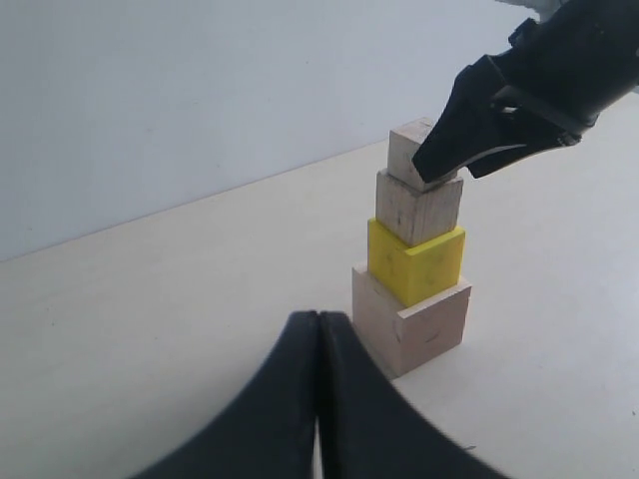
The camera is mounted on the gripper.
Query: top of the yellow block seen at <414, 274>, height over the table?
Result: Its top is 13.0 cm up.
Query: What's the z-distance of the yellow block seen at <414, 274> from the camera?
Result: Around 37.6 cm.
